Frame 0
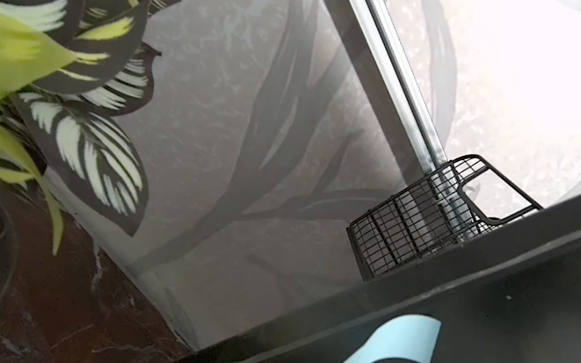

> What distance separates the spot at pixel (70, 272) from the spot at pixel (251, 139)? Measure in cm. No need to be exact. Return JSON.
{"value_cm": 23}
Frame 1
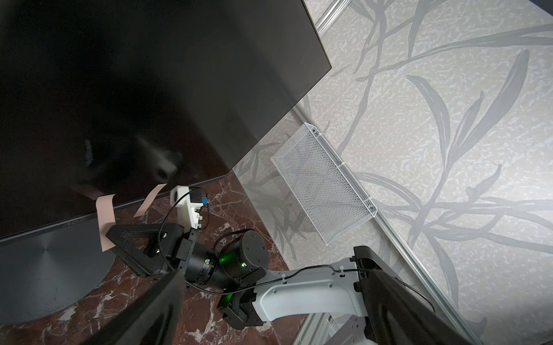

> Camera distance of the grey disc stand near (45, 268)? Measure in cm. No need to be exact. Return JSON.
{"value_cm": 32}
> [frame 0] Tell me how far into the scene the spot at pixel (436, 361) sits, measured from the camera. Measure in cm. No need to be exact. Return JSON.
{"value_cm": 14}
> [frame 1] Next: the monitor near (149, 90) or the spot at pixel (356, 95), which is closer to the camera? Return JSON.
{"value": "monitor near (149, 90)"}
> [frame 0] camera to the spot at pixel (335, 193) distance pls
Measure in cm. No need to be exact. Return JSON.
{"value_cm": 57}
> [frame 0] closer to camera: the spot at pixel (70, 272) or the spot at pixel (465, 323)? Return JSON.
{"value": "spot at pixel (465, 323)"}
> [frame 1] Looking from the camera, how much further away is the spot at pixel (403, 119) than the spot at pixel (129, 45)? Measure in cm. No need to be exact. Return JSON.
{"value_cm": 47}
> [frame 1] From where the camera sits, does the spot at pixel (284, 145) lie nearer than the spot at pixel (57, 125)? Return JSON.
{"value": false}
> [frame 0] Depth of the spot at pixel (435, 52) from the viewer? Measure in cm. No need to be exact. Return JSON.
{"value_cm": 50}
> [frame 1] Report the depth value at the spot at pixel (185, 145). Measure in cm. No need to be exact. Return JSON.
{"value_cm": 28}
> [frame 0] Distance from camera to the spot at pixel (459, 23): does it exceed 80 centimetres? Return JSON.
{"value": false}
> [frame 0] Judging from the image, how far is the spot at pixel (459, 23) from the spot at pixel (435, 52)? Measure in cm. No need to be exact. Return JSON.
{"value_cm": 3}
